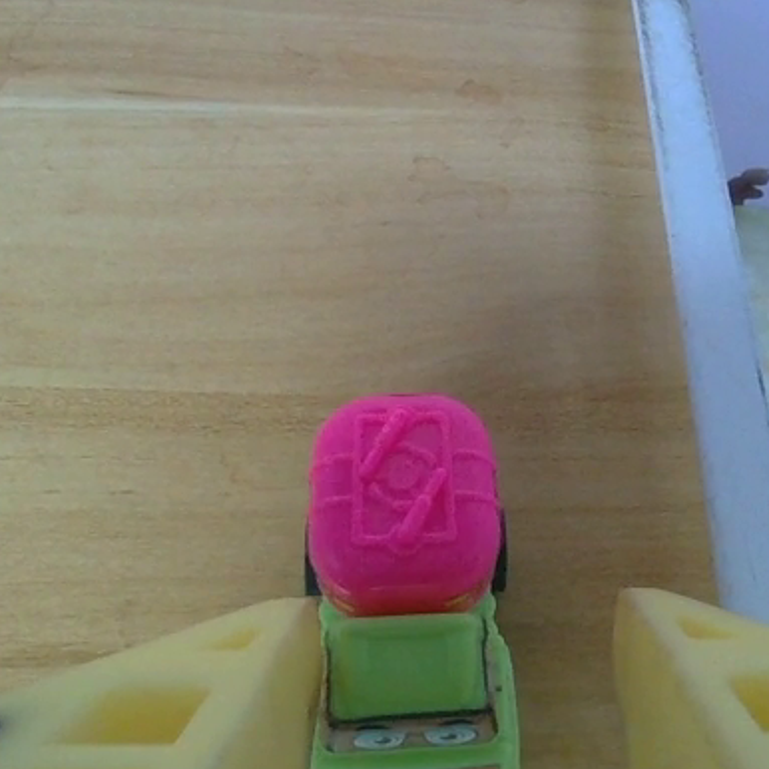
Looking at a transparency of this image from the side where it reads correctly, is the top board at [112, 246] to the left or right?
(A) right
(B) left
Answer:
B
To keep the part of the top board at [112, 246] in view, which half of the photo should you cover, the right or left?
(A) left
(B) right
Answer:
B
